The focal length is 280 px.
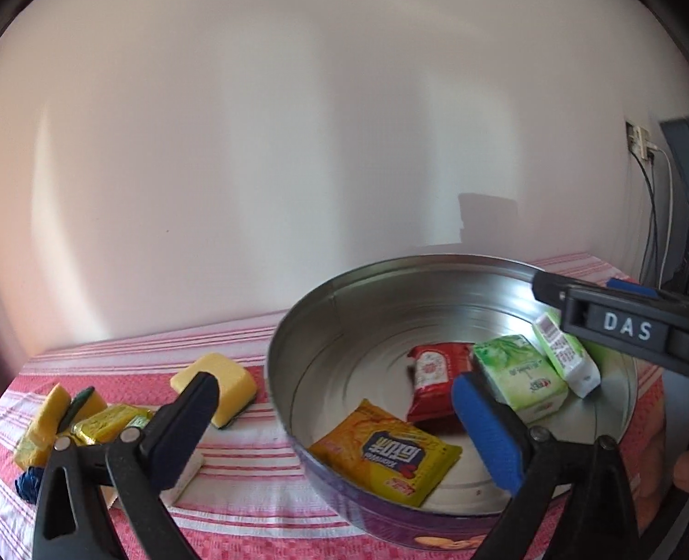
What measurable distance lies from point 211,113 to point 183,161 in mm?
63

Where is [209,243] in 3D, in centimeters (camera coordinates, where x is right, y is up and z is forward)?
(-16.2, 4.5, 31.2)

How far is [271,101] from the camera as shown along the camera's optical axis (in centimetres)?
25.9

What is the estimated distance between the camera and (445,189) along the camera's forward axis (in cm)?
32.6

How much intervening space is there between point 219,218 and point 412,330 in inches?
9.75

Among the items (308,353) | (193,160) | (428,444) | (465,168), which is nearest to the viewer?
(428,444)

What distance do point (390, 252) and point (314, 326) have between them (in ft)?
0.51

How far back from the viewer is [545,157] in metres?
0.32

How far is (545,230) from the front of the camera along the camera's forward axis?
372mm

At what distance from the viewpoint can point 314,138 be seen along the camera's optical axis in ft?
0.93

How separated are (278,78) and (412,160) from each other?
0.594ft

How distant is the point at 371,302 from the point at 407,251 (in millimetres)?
108

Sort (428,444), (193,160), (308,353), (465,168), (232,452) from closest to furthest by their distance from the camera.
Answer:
1. (428,444)
2. (232,452)
3. (308,353)
4. (193,160)
5. (465,168)

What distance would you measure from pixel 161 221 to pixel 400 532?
0.37 meters

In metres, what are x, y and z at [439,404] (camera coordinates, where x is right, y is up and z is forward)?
(0.064, -0.082, 0.167)

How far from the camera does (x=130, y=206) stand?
0.27 meters

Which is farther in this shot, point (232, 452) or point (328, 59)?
point (328, 59)

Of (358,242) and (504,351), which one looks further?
(358,242)

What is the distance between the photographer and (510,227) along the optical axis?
360mm

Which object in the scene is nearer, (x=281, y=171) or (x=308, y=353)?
(x=308, y=353)

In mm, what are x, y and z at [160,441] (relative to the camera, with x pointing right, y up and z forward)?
(-53, -47, 59)

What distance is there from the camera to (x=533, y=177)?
0.33m

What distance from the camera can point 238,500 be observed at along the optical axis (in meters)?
0.13
